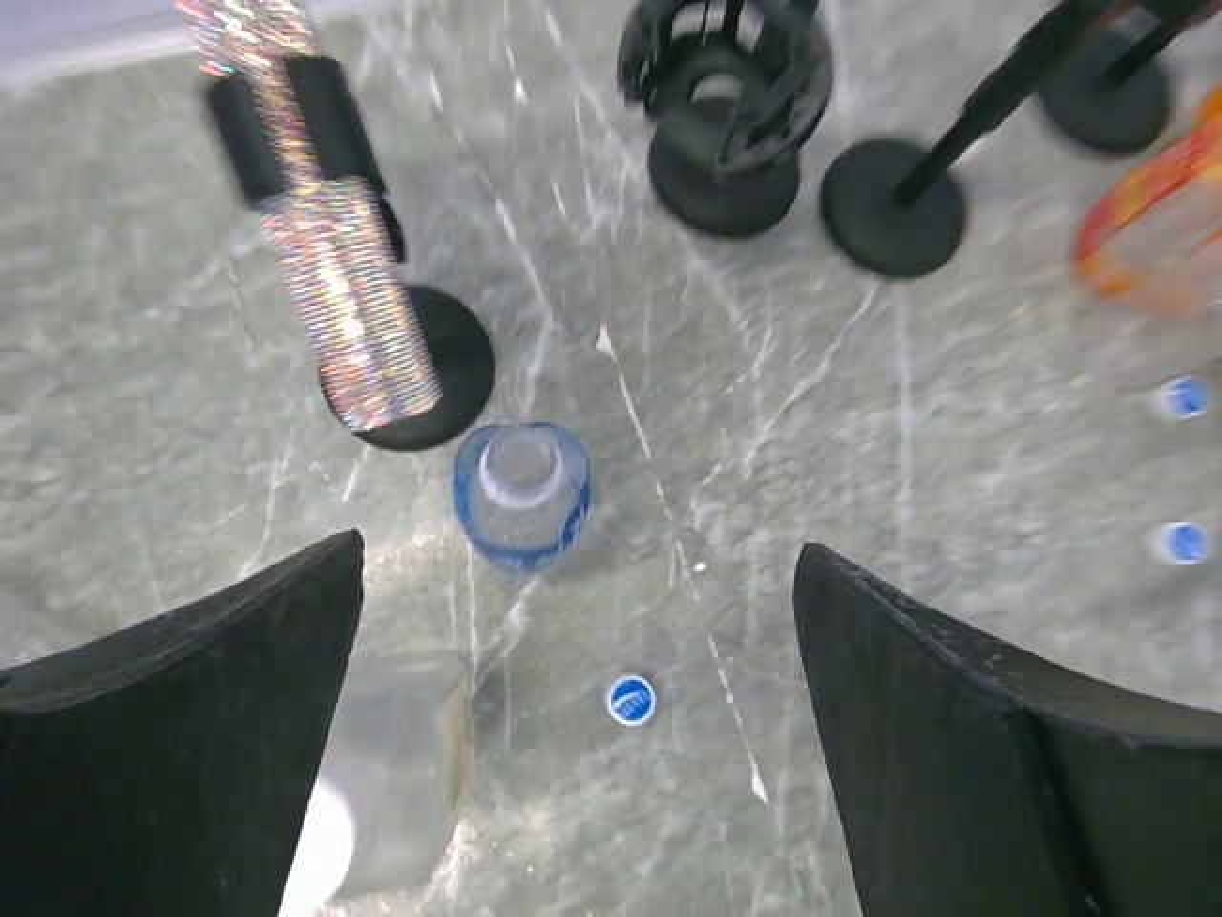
How do the bottle and the table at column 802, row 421 compare, which is closer to the camera?
=> bottle
How wide must the gripper open to fit around the bottle? I need it in centimetres. No need to be exact. Just the number.
=> 6
